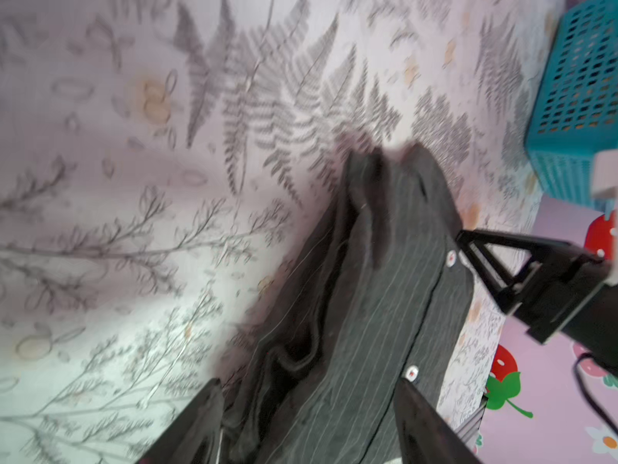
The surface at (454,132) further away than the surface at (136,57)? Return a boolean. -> true
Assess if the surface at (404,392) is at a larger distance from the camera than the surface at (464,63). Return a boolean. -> false
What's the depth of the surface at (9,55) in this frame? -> 8.0 cm
